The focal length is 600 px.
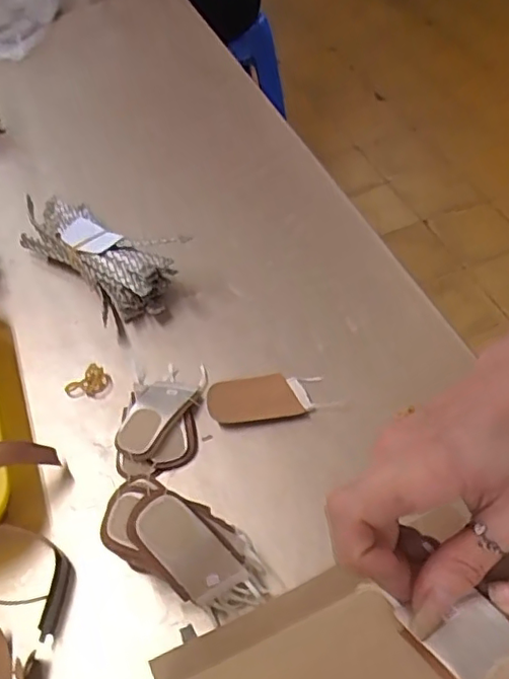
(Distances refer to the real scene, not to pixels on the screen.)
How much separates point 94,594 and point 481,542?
0.828ft

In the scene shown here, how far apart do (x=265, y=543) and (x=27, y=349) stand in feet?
0.86

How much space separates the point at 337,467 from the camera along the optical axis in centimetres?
40.6

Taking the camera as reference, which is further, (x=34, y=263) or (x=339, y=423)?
(x=34, y=263)

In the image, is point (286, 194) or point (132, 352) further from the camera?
point (286, 194)

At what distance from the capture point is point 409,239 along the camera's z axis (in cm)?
162.9

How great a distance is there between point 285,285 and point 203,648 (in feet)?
0.98

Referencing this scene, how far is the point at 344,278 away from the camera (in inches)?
20.34

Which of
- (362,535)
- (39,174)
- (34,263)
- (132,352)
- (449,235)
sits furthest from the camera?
(449,235)

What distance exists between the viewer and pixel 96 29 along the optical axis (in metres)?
0.84

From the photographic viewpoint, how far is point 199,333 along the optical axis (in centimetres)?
49.2

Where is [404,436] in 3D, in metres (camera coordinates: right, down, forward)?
(0.061, 0.040, 0.239)

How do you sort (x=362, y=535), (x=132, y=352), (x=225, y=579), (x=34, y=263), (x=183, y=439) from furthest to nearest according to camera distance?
(x=34, y=263)
(x=132, y=352)
(x=183, y=439)
(x=225, y=579)
(x=362, y=535)

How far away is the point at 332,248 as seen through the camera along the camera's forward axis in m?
0.55

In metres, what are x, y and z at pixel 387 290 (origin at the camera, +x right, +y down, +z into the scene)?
(0.111, -0.040, 0.500)

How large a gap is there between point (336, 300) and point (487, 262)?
3.633 feet

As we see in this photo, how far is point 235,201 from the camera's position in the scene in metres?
0.60

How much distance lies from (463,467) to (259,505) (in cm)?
20.3

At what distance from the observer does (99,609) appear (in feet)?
1.19

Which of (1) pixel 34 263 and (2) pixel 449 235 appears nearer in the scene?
(1) pixel 34 263

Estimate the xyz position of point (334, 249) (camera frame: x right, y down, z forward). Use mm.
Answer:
(72, -79, 544)

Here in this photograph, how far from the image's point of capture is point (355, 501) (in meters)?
0.21

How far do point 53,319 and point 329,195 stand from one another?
11.15 inches
